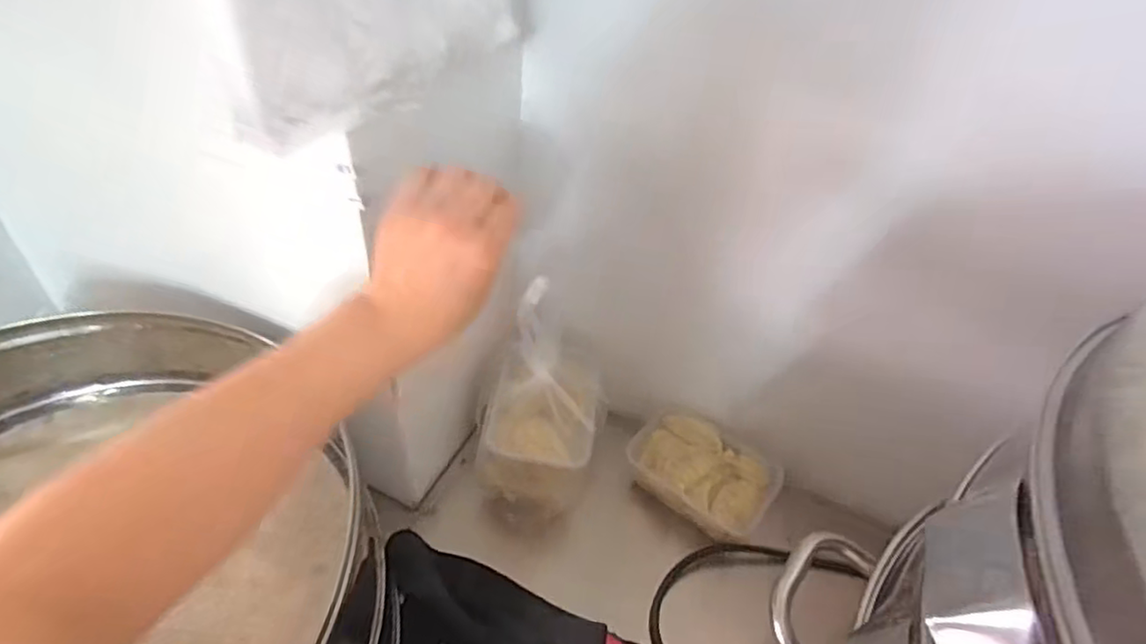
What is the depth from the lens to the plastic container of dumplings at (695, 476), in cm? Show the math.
Edge pixels: (640, 428), (764, 515)
Physical span parallel to the image plane ≈ 18.3 cm
Span in pixels = √((764 − 640)² + (515 − 428)²) = 151 px
Focal length ≈ 620 px
Distance from the camera = focal length × physical span ÷ span in pixels = 620 × 18.3 ÷ 151 = 75.1 cm
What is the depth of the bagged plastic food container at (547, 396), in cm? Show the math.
Edge pixels: (547, 278), (489, 493)
Physical span parallel to the image plane ≈ 24.5 cm
Span in pixels = √((547 − 489)² + (493 − 278)²) = 223 px
Distance from the camera = focal length × physical span ÷ span in pixels = 620 × 24.5 ÷ 223 = 68.1 cm
